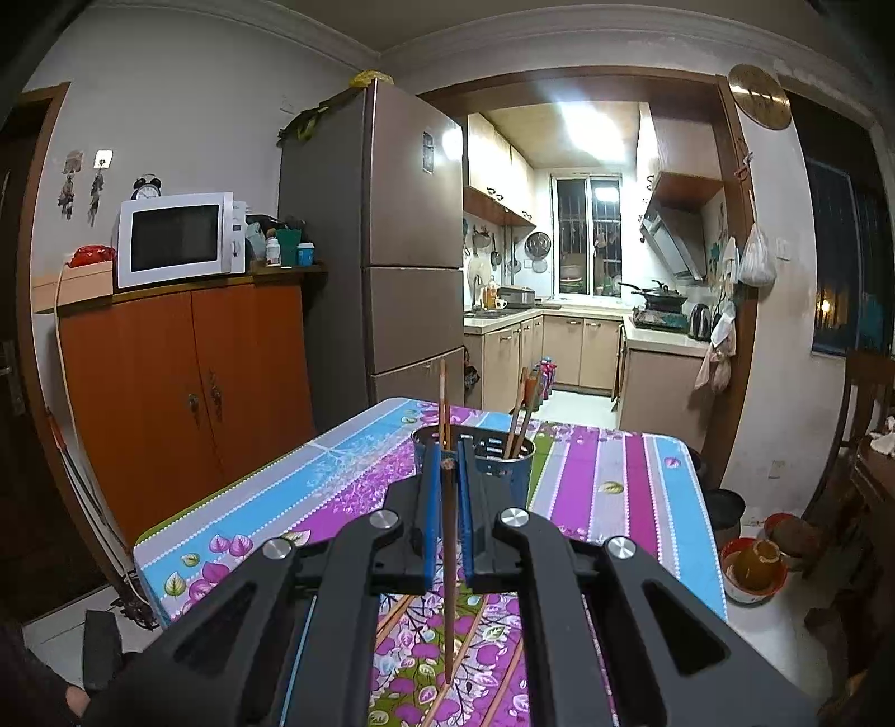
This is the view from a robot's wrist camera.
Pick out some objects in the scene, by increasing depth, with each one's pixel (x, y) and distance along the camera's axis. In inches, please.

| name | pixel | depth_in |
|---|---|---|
| dark utensil basket | [489, 445] | 17.4 |
| brown refrigerator | [376, 186] | 37.6 |
| blue plastic container | [305, 250] | 39.9 |
| electric kettle | [700, 324] | 61.4 |
| range hood | [676, 235] | 67.8 |
| black wok | [662, 298] | 75.0 |

